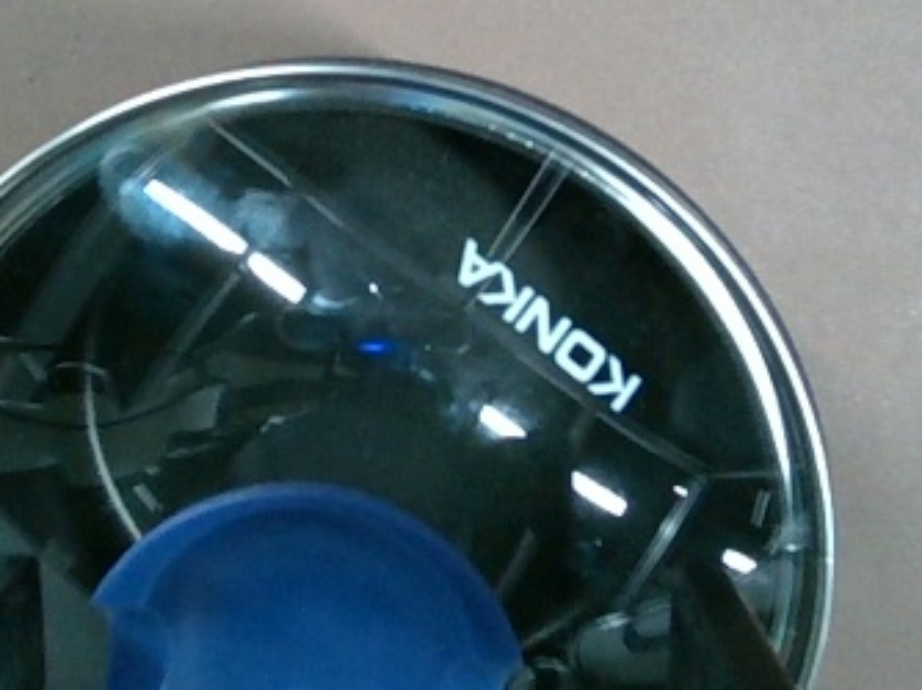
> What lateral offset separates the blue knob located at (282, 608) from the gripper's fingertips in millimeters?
Left by 9 mm.
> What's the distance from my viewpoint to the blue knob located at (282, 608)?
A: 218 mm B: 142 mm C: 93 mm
B
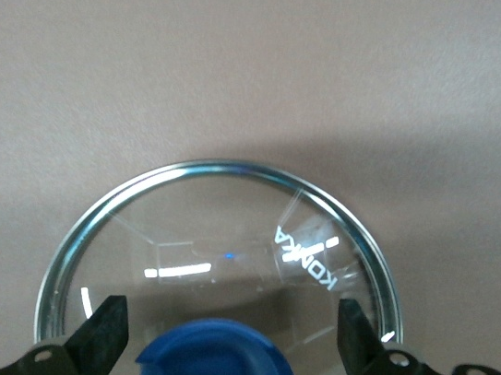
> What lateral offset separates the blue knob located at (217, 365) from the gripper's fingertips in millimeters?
Left by 4 mm.
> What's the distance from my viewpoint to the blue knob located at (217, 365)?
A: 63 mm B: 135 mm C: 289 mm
B
